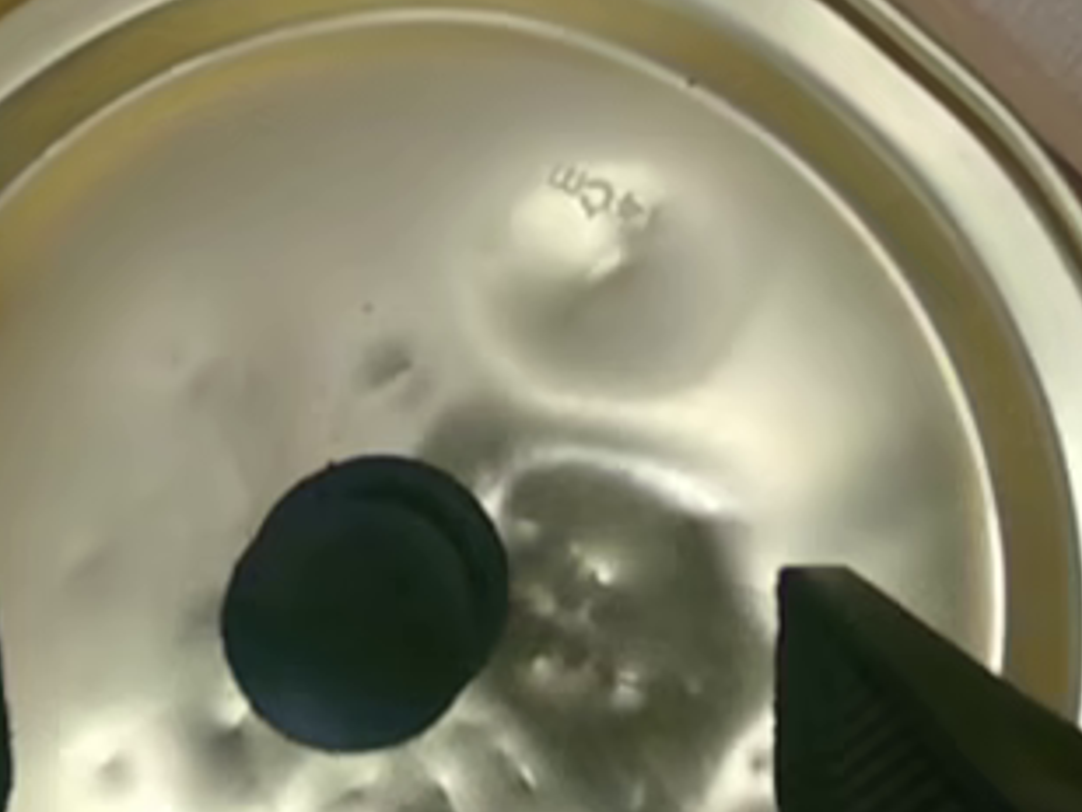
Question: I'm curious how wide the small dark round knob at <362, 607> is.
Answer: 24 millimetres

